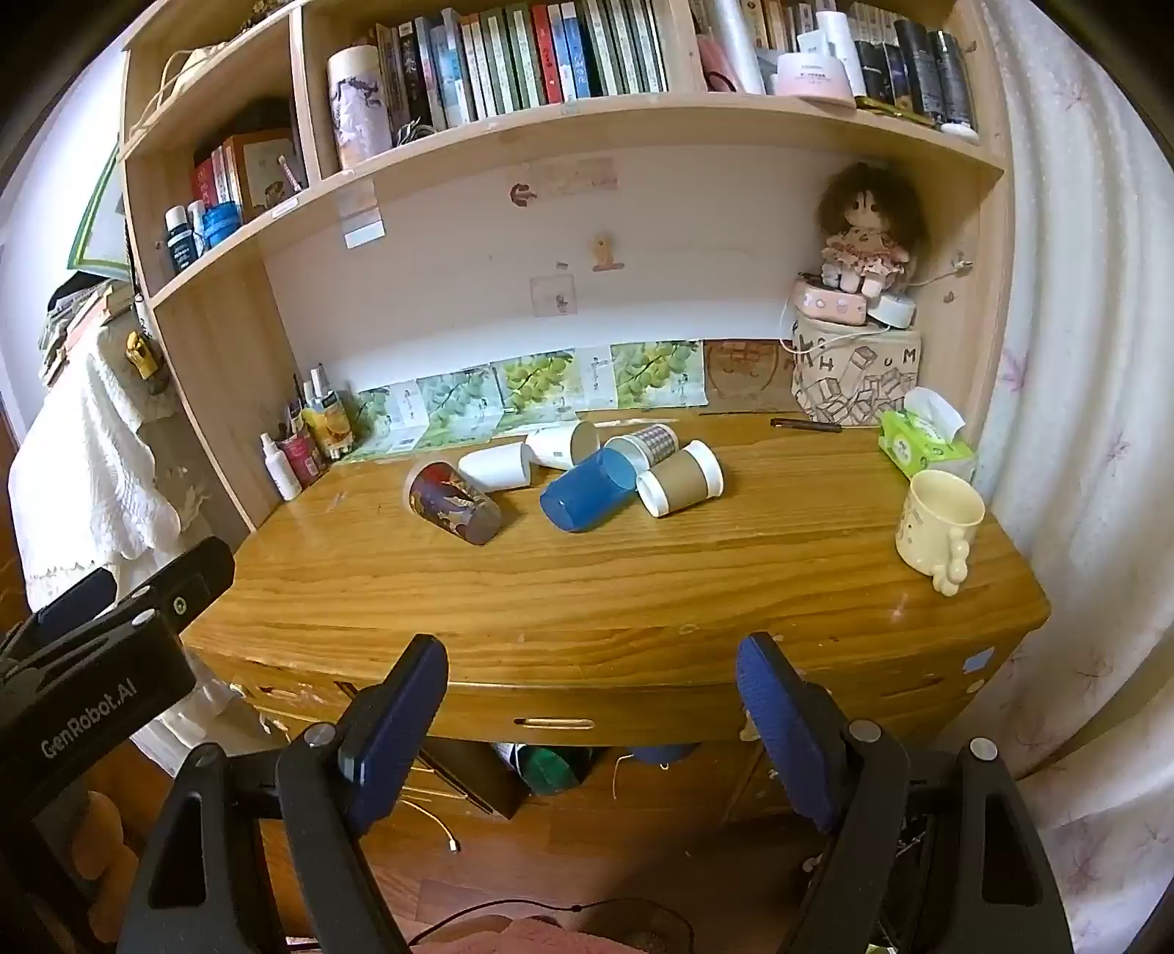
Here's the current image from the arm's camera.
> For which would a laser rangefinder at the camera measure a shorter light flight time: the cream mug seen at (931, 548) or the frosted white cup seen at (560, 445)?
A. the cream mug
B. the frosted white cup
A
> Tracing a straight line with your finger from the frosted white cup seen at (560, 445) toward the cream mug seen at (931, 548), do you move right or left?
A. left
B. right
B
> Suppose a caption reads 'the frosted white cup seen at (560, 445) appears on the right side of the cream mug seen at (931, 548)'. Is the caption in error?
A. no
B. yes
B
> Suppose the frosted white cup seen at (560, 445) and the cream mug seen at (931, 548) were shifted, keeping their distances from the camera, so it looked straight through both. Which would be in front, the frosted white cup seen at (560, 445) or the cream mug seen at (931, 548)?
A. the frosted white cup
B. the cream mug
B
